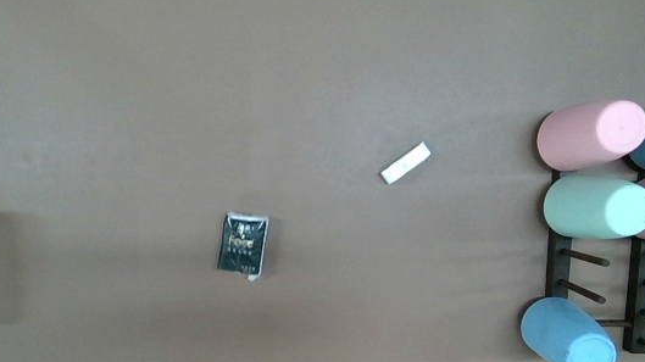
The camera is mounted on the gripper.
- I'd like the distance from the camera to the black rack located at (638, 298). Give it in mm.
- Around 598 mm.
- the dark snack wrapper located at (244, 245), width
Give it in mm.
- Looks like 55 mm.
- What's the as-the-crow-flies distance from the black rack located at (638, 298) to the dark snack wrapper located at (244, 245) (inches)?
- It comes to 20.0 in.
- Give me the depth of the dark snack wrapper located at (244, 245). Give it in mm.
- I'd say 599 mm.
